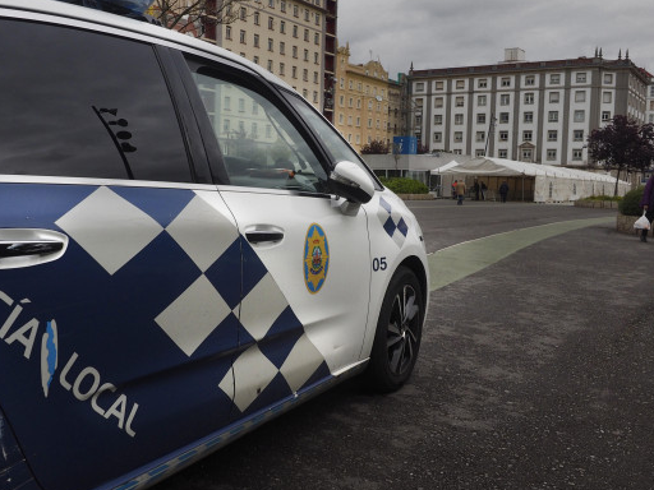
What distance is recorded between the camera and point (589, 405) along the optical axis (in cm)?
392

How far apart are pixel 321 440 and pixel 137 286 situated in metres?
1.59

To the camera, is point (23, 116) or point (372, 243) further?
point (372, 243)

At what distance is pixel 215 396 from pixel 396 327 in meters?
1.66

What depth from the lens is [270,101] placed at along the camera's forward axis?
9.78ft

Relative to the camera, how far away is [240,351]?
92.0 inches

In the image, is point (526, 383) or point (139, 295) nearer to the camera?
point (139, 295)

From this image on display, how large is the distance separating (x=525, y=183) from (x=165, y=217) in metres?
54.2

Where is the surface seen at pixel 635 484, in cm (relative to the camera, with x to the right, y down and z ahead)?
(125, 98, 289)

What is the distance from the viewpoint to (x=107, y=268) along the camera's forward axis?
5.77 ft

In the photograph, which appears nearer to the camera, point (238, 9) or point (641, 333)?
point (641, 333)

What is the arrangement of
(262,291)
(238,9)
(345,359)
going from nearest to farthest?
(262,291) < (345,359) < (238,9)

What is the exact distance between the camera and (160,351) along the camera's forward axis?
1957 mm

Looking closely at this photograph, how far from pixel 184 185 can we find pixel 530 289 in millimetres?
6711

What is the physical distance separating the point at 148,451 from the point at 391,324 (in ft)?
6.25

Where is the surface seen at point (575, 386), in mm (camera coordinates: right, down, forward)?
(1505, 859, 4289)

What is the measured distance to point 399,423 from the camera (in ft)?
11.3

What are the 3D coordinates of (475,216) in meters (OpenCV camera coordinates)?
(4.98, -0.97, 23.44)

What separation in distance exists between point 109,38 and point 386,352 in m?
2.19

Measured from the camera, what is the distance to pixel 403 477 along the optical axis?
2816 mm

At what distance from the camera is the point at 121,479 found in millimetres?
1861

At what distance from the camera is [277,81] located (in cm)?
316

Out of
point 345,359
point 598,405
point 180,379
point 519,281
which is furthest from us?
point 519,281
